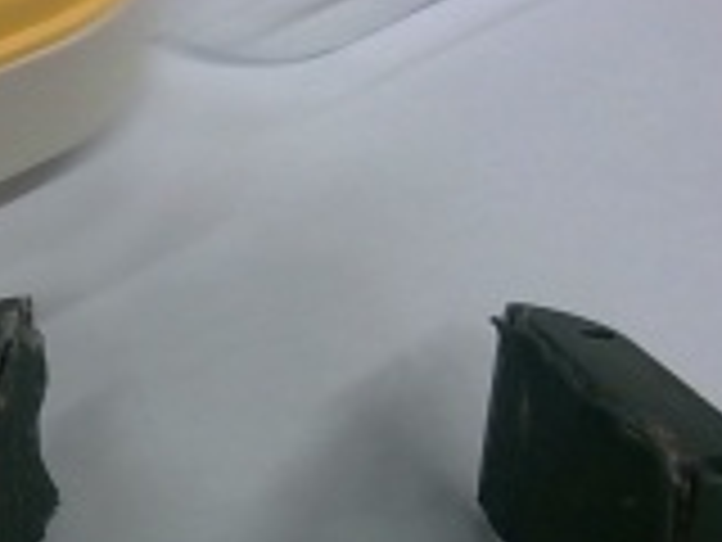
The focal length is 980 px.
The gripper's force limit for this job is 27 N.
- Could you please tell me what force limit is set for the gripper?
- 27 N
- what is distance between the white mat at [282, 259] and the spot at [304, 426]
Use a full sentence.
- The vector from the white mat at [282, 259] to the spot at [304, 426] has a length of 2.2 centimeters.
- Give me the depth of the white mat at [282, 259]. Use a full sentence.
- From the look of it, the white mat at [282, 259] is 12.5 centimeters from the camera.
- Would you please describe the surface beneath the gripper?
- It is a pale, whitish-grey surface with soft shadows and faint creases.
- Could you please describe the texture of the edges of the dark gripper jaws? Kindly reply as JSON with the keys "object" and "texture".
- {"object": "gripper jaws", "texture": "rough and worn"}
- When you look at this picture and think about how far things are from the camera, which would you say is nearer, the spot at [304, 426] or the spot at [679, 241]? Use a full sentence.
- In the comparison between the spot at [304, 426] and the spot at [679, 241], the closer to the camera is the spot at [304, 426].
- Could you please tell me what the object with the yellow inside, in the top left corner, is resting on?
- A pale, whitish surface
